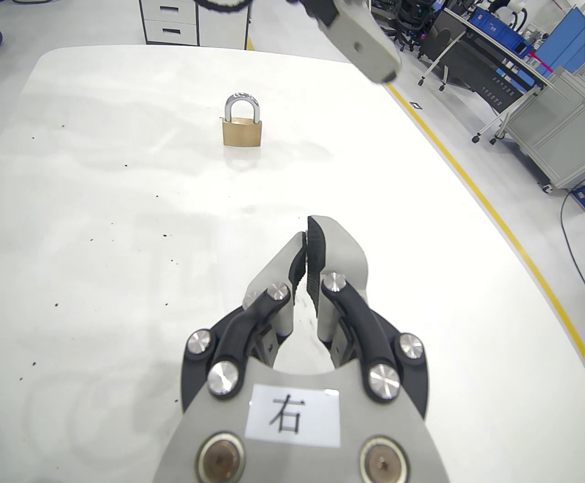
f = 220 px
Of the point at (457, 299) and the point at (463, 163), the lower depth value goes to the point at (457, 299).
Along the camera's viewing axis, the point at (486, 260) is 27.0 cm out.
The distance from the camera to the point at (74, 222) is 18.1 cm.
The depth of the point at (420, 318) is 20.6 cm.
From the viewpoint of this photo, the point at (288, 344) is 16.8 cm away.
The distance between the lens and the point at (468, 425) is 16.4 cm.
